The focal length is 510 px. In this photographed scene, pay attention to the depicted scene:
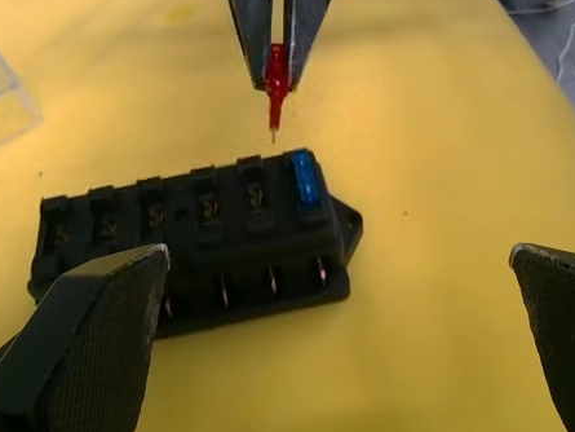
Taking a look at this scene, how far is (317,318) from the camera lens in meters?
0.158

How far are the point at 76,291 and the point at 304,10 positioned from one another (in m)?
0.077

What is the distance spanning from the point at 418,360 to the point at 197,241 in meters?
0.071

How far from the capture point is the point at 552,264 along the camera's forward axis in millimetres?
87

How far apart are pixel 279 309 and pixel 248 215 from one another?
31mm

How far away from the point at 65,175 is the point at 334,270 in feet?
0.380

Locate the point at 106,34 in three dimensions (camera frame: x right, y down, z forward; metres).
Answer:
(-0.090, -0.090, 0.253)

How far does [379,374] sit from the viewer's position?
0.144 meters

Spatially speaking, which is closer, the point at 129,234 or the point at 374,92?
the point at 129,234

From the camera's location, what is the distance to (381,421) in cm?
13.6

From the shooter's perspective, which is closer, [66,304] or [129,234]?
[66,304]

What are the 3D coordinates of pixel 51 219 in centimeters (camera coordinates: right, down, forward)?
(-7.3, 0.1, 15.7)

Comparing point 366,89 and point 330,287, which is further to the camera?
point 366,89

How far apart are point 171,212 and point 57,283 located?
79 mm

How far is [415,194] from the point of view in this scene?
7.07 inches

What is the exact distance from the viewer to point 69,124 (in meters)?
0.215

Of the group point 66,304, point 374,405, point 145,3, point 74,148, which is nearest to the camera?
point 66,304

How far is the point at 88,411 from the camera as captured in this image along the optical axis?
0.066 m

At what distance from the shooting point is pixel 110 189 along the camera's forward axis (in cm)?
16.0

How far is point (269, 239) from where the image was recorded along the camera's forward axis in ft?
0.474

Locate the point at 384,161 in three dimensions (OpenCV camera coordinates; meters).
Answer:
(0.036, -0.020, 0.190)

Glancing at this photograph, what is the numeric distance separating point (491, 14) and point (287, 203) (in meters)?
0.167

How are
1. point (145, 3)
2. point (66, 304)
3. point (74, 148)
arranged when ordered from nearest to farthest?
point (66, 304), point (74, 148), point (145, 3)
